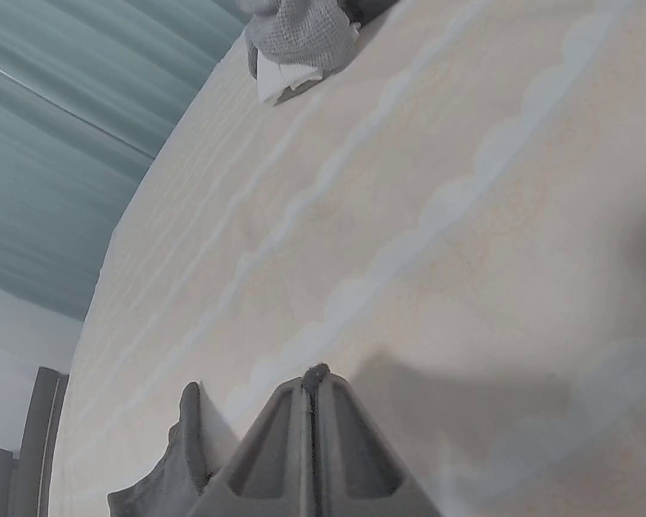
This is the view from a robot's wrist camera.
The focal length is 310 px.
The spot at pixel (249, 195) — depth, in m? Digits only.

0.237

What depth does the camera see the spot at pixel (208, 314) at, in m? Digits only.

0.215

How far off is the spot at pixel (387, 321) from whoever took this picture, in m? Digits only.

0.113

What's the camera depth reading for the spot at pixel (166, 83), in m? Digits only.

1.147

